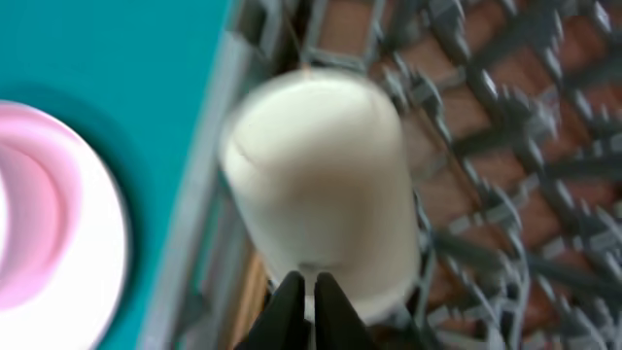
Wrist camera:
The white cup at [318, 118] is located 5.3 cm from the end effector's fingertips.
